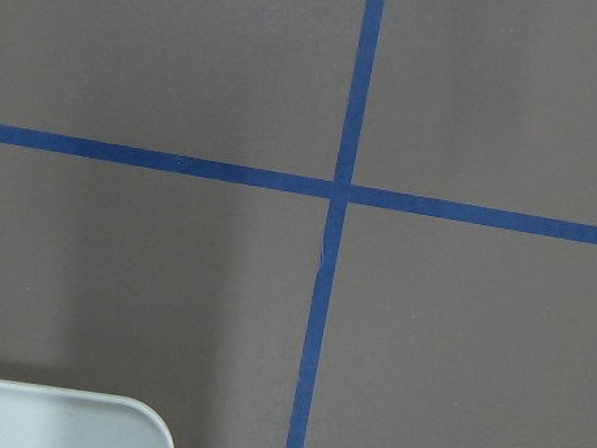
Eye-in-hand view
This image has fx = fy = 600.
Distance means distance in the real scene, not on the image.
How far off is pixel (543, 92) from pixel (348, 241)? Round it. 14cm
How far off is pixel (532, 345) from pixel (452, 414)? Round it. 6cm
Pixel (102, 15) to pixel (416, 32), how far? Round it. 18cm
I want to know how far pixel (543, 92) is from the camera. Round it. 34cm
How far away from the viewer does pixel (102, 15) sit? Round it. 34cm
